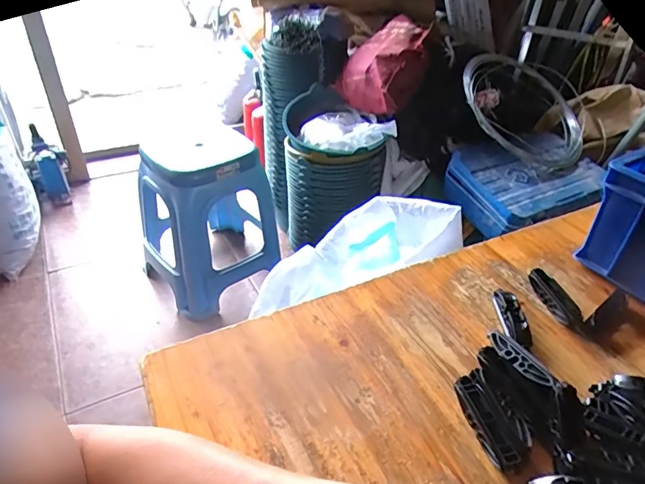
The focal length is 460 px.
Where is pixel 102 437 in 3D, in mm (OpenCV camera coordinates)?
(-143, 127, 298)

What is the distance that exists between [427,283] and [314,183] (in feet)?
2.97

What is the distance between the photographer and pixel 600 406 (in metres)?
0.37

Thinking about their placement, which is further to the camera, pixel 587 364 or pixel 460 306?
pixel 460 306

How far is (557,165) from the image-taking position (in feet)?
4.54

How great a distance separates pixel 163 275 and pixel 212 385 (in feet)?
4.36

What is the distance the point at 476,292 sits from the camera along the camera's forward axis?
498mm

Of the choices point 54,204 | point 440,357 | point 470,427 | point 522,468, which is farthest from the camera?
point 54,204

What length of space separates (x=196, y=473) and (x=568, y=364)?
34.1 cm

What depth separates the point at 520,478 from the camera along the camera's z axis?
32.4 cm

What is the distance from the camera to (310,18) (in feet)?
4.59

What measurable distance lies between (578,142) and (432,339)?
49.91 inches

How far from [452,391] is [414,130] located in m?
1.12

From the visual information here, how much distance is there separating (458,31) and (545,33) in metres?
0.44

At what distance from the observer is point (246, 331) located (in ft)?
1.47

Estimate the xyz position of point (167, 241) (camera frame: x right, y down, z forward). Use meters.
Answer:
(-0.601, -0.001, 1.770)

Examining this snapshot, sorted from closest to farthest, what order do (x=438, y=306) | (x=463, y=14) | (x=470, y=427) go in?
(x=470, y=427), (x=438, y=306), (x=463, y=14)

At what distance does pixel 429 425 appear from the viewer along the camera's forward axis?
36.7 cm

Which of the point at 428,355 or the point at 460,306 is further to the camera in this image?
the point at 460,306

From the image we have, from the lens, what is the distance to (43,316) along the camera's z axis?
1.50m

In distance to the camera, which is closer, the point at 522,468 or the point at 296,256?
the point at 522,468

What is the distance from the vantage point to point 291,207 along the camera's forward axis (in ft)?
5.07

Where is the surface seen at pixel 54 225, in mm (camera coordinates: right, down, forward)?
(-1149, -69, 1960)
